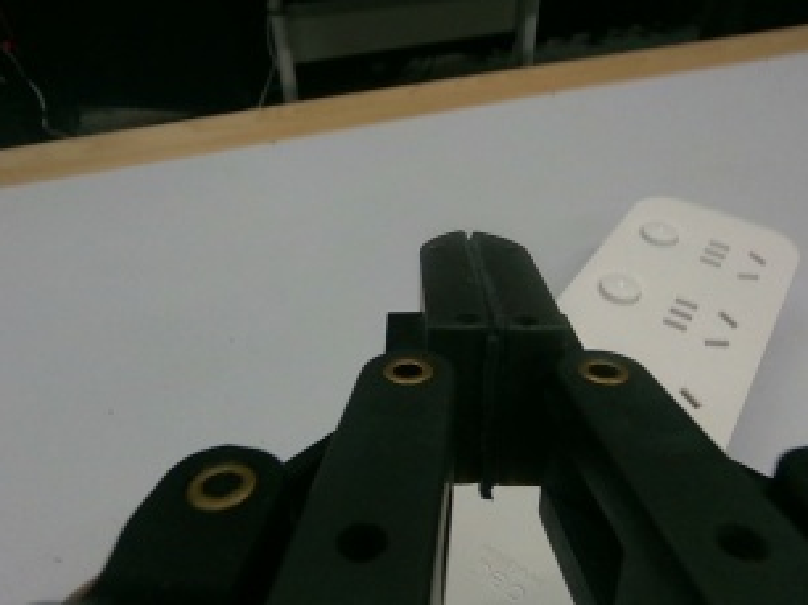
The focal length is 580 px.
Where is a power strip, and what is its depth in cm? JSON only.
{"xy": [674, 297], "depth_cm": 21.2}
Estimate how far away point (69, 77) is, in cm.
182.6
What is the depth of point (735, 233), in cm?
24.0
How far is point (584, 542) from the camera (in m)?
0.073
